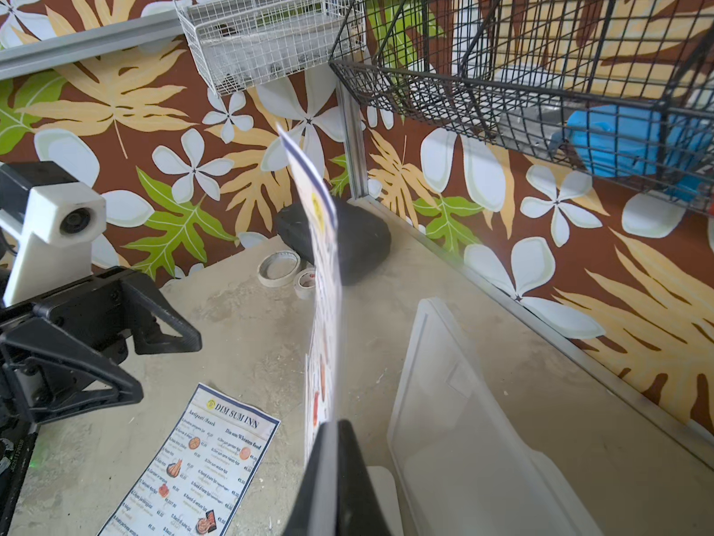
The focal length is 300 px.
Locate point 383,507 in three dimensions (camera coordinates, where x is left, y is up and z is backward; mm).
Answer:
(-26, -231, -315)

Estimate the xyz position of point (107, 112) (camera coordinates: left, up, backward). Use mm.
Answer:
(436, 252, -487)

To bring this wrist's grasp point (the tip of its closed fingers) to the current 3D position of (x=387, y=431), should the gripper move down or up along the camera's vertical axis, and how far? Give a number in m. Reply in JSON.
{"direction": "down", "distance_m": 0.134}

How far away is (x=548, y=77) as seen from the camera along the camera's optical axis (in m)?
0.33

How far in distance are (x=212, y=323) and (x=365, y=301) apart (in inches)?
11.19

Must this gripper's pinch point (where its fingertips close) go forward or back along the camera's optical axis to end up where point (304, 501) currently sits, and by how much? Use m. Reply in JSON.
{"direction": "back", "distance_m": 0.031}

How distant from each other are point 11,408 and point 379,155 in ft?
2.23

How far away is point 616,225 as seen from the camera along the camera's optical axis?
34.3 centimetres

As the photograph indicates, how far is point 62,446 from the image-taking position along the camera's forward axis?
0.40m

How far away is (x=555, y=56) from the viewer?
31.8cm

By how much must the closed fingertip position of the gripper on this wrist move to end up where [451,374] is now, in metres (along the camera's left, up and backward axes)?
(-0.068, -0.014, -0.105)

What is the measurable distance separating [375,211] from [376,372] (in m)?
0.42

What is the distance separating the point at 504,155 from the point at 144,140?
616 mm

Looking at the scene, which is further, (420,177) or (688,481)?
(420,177)

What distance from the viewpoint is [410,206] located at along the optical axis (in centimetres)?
67.7

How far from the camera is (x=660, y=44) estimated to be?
254mm

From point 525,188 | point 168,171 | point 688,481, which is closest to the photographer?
point 688,481

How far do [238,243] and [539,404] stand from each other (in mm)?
666

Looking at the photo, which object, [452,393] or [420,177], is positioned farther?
[420,177]

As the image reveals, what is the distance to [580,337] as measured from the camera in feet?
1.43

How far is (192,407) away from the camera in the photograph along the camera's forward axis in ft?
1.37

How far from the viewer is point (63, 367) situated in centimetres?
17.8

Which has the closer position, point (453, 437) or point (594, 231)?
point (453, 437)

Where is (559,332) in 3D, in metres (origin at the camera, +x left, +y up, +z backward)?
(-0.292, -0.087, -0.463)

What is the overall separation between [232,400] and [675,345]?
1.723 feet

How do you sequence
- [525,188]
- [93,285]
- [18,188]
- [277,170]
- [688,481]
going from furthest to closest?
1. [277,170]
2. [525,188]
3. [688,481]
4. [93,285]
5. [18,188]

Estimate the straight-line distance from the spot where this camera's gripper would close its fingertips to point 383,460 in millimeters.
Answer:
298
